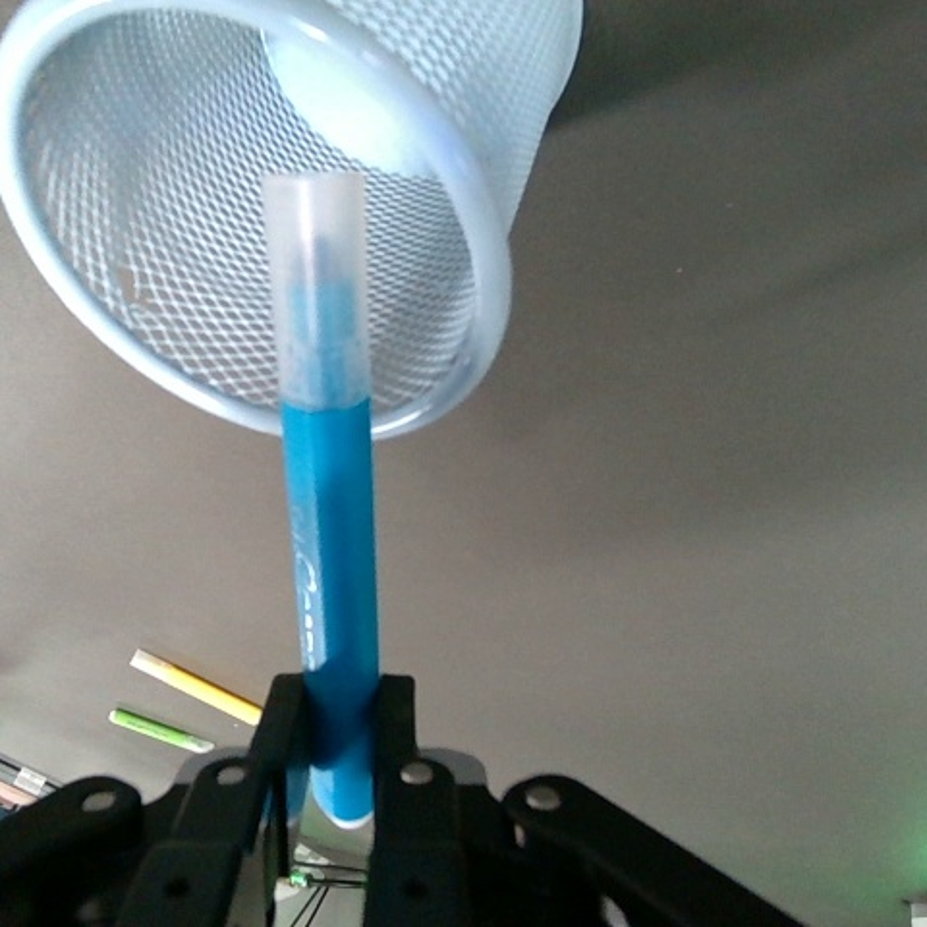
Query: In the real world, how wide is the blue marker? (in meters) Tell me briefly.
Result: Maybe 0.015 m.
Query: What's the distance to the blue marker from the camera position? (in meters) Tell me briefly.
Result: Close to 0.130 m.
